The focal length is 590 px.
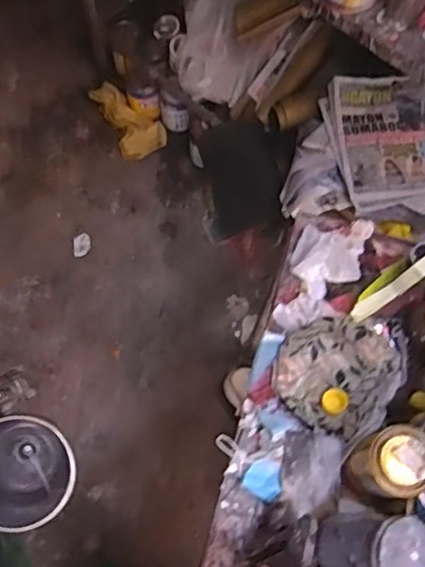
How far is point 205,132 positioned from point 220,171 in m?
0.119

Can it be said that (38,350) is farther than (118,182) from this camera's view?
No

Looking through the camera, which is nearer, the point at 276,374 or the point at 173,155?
the point at 276,374

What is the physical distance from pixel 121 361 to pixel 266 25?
3.167 ft

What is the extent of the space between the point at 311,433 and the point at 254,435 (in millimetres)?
71

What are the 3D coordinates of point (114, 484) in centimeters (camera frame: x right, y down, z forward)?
(-23.6, 48.6, 138.6)

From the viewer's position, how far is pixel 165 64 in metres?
1.778

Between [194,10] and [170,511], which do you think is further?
[194,10]

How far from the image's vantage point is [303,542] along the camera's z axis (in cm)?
62.9

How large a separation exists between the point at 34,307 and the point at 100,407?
0.341 meters

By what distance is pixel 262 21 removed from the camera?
5.221 feet

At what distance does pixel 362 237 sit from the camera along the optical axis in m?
0.858

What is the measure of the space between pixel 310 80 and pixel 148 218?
57.4 cm

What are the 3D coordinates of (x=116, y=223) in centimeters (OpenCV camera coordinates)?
(-27.5, -17.2, 167.5)

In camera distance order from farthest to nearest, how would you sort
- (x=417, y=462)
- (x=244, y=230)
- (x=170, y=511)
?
1. (x=244, y=230)
2. (x=170, y=511)
3. (x=417, y=462)

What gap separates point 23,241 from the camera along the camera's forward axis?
1.658 meters

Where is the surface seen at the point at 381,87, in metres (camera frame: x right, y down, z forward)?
(0.418, -0.484, 1.502)

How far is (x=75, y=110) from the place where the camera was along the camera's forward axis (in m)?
1.843

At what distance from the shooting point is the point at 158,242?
1679 millimetres

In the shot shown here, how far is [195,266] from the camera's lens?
5.432ft

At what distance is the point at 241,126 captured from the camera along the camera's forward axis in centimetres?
165.9

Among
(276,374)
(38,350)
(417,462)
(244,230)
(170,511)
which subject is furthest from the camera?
(244,230)

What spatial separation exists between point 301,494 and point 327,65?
1207 millimetres
